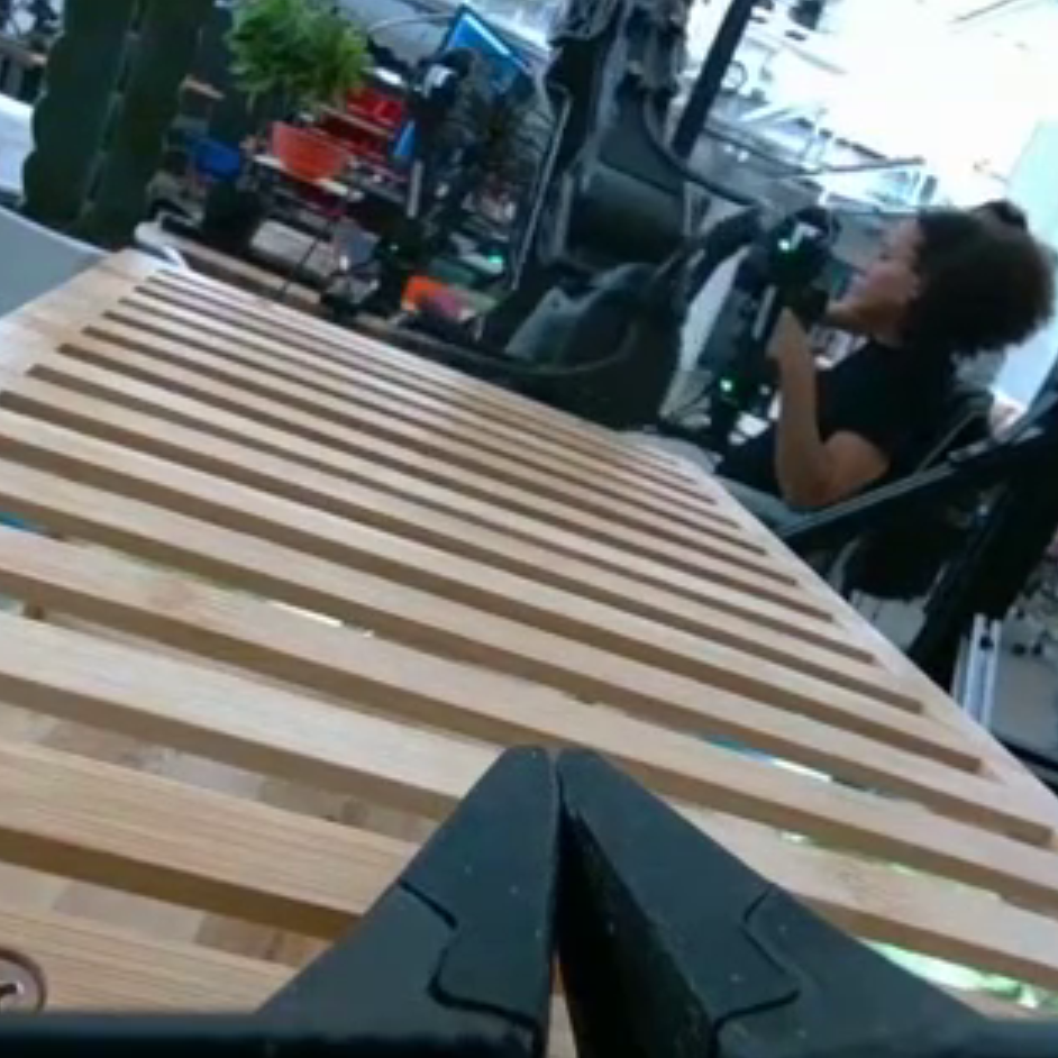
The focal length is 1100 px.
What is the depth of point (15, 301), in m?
0.57
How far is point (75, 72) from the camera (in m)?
0.58
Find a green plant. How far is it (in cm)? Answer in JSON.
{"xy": [301, 58], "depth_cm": 181.6}
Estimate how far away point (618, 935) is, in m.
0.08
